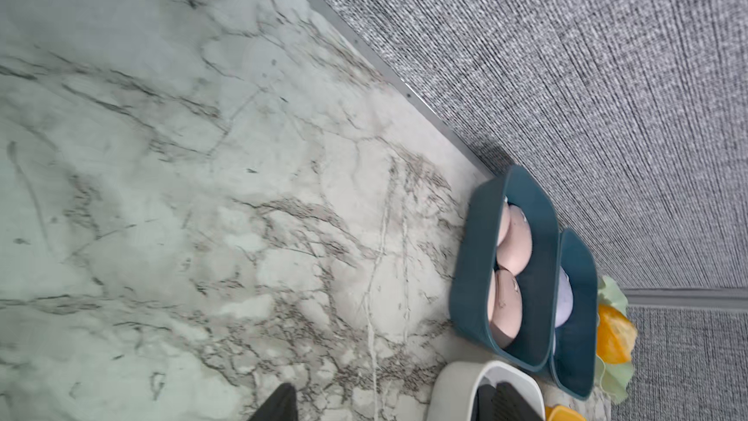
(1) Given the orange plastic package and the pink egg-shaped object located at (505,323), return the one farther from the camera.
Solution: The orange plastic package.
